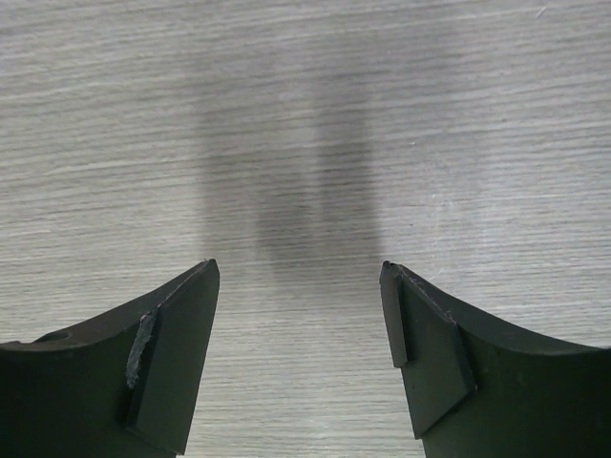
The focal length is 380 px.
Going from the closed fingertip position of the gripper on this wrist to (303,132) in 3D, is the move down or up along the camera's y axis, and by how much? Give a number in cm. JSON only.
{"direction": "up", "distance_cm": 6.1}

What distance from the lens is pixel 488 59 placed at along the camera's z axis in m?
0.155

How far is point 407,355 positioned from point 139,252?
0.442ft

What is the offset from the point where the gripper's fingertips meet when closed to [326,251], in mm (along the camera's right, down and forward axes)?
(12, -7, 28)

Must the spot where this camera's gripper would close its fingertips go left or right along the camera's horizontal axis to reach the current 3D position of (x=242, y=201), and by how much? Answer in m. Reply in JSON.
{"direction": "left", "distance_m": 0.028}

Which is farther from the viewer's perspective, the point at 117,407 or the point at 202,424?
the point at 202,424

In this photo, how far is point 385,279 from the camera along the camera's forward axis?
0.529 feet

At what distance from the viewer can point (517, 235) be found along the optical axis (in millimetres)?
170

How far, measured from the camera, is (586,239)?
168mm

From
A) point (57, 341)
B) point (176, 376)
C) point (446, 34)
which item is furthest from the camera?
point (446, 34)

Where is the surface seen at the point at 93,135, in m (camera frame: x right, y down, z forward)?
(-0.100, -0.043, 0.174)

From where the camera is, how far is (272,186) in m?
0.173

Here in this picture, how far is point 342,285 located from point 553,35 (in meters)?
0.139

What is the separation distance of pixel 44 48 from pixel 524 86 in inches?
8.33

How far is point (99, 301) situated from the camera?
19.1 centimetres

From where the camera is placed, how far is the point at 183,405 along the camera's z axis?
0.110 meters

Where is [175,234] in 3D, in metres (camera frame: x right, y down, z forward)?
(-0.064, 0.003, 0.181)

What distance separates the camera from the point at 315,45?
15.9 centimetres

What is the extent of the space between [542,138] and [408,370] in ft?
0.384

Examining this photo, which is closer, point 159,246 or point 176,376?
point 176,376

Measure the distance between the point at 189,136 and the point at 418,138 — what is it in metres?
0.103

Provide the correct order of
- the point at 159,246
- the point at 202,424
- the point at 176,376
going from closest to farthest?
the point at 176,376, the point at 159,246, the point at 202,424

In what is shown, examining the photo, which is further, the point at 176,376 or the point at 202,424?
the point at 202,424

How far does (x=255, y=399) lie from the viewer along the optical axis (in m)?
0.198

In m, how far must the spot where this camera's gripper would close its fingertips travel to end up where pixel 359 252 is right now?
0.039

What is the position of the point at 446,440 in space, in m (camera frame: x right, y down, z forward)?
(0.033, 0.050, 0.087)

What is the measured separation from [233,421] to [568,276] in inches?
7.24
